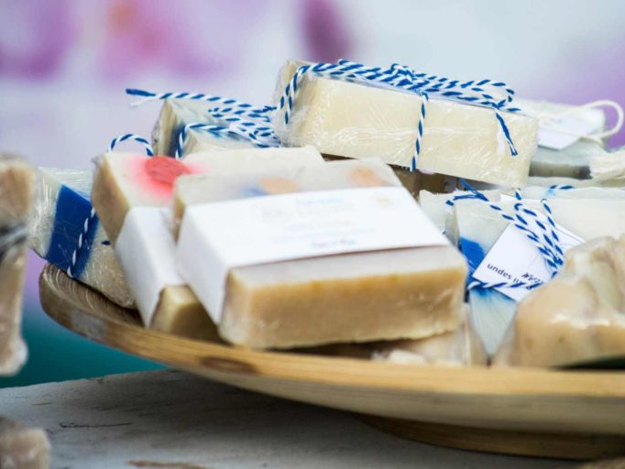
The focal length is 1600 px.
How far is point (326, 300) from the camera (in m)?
0.423
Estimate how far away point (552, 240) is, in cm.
50.8
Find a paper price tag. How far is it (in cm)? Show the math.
Pixel: (519, 261)
Edges: (477, 279), (575, 234)
Apparent span = √((575 - 477)² + (279 - 234)²) = 108 px
Physical span ≈ 3.4 cm
Distance = focal length · physical span / apparent span = 1600 · 3.4 / 108 = 50.4 cm
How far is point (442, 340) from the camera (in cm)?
44.0
